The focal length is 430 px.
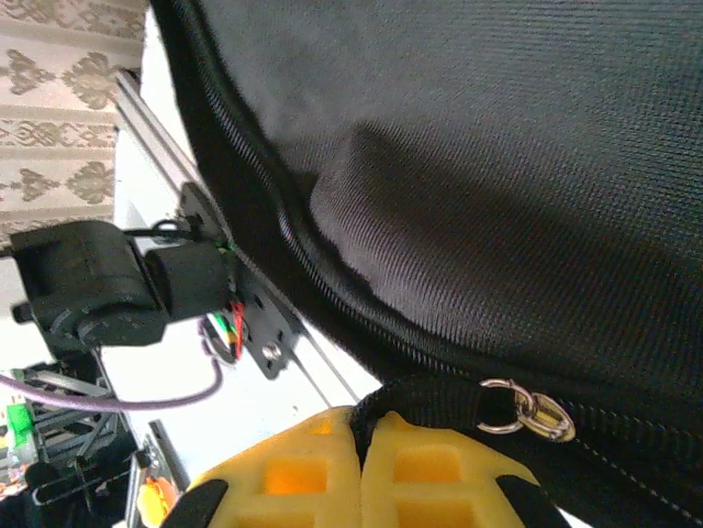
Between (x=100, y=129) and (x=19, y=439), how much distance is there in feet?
9.88

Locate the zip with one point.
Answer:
[288,235]

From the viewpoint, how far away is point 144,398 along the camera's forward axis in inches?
26.79

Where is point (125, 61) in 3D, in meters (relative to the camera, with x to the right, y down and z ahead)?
(-0.276, -0.243, 0.510)

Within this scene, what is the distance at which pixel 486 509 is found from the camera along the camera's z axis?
56mm

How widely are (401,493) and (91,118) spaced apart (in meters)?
0.61

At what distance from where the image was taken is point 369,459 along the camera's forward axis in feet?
0.22

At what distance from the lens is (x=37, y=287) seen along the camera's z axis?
258mm

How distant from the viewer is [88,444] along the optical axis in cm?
290.6

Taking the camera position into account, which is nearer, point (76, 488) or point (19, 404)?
point (76, 488)

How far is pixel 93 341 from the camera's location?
0.28 metres

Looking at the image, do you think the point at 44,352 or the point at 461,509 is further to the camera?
the point at 44,352

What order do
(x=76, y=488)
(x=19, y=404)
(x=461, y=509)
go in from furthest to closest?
1. (x=19, y=404)
2. (x=76, y=488)
3. (x=461, y=509)

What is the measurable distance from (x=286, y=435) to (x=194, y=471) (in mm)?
572

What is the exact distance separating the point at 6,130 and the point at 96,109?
0.10m

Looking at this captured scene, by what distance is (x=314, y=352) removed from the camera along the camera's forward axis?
313 millimetres

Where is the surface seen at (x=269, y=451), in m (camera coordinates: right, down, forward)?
(-0.014, 0.031, 0.070)

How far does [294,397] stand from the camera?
1.121 feet
